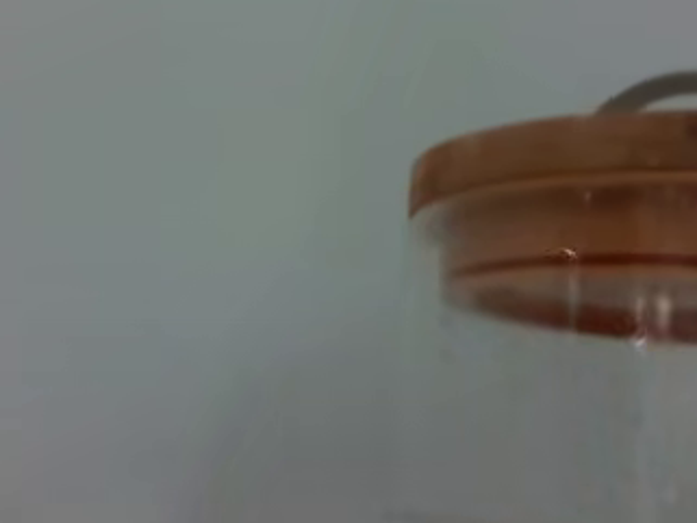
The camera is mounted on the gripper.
Quick one: point column 439, row 261 or point column 146, row 445, which is farther out from the camera? Tell me briefly. Point column 146, row 445 is further.
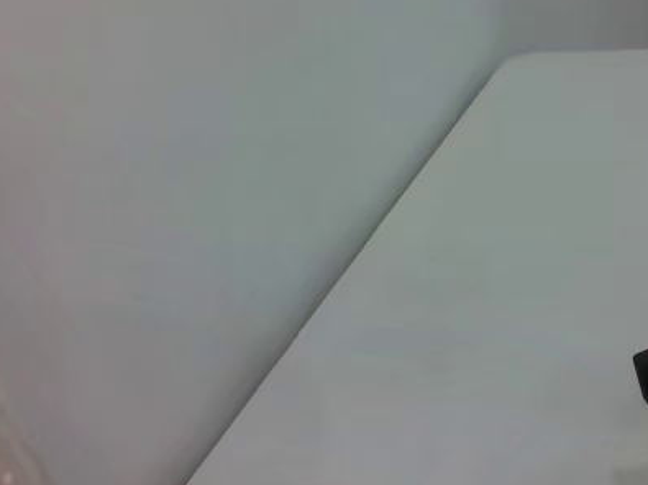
Quick one: point column 573, row 5 or point column 10, row 235, which is farther out from the camera? Tell me briefly. Point column 573, row 5 is further.
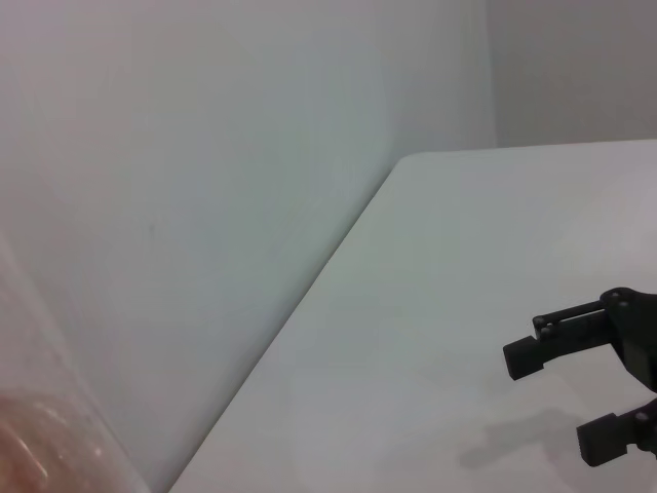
Quick one: point column 97, row 247 or point column 645, row 70, which is farther out from the camera? Tell me briefly. Point column 645, row 70 is further.
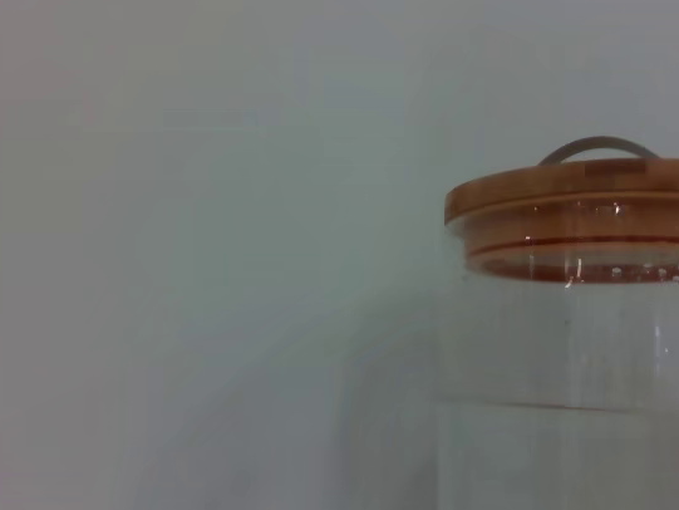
Quick one: point column 466, row 190 or point column 309, row 146, which is farther out from the camera? Tell me briefly. Point column 309, row 146 is further.
